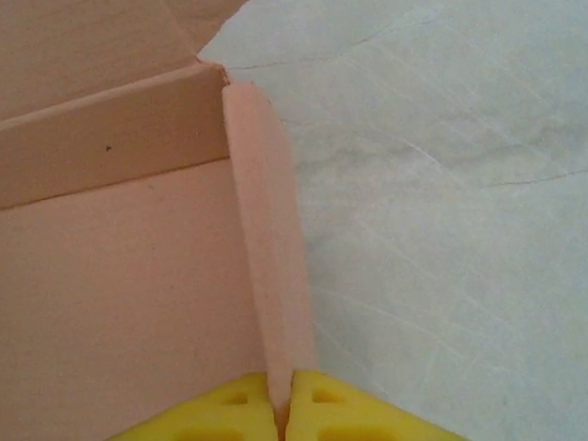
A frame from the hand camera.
In this image, the depth of the spot at pixel (551, 24) is roughly 184 mm.
Of the spot at pixel (125, 38) and the spot at pixel (458, 232), nearest the camera position is the spot at pixel (125, 38).
From the lens, the spot at pixel (566, 218) is about 177 mm away.
The distance from the camera to the spot at pixel (348, 405) is 76 mm.
From the lens, the spot at pixel (352, 344) is about 173 mm away.
